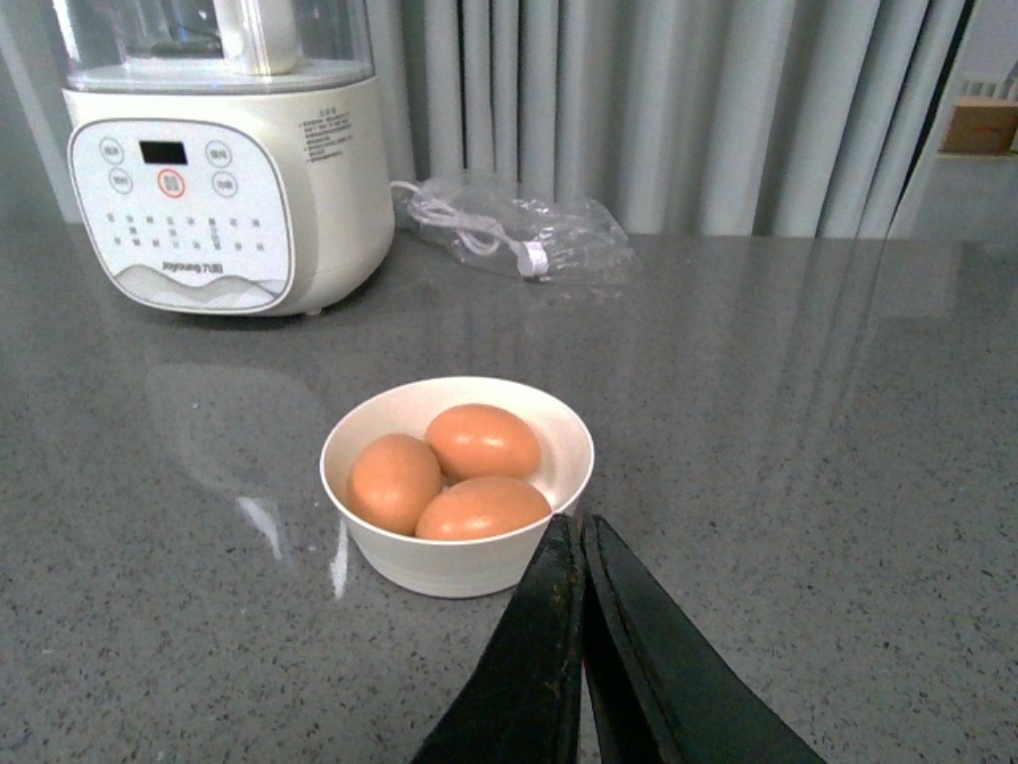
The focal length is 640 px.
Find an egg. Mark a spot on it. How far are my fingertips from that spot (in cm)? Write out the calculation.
Where the fingertips would meet: at (559, 532), depth ≈ 10.0 cm
Egg: at (482, 508), depth ≈ 24.9 cm
Ahead = object depth - fingertip depth = 24.9 - 10.0 = 14.9 cm
Right of the fingertips ≈ -1.9 cm
Down from the fingertips ≈ 2.4 cm
Total distance = sqrt(ahead^2 + right^2 + down^2) = sqrt(14.9^2 + (-1.9)^2 + 2.4^2) = 15.2 cm
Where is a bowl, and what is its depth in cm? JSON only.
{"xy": [485, 565], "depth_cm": 24.4}
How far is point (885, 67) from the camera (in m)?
0.59
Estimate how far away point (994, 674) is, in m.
0.24
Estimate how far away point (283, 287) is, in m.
0.45
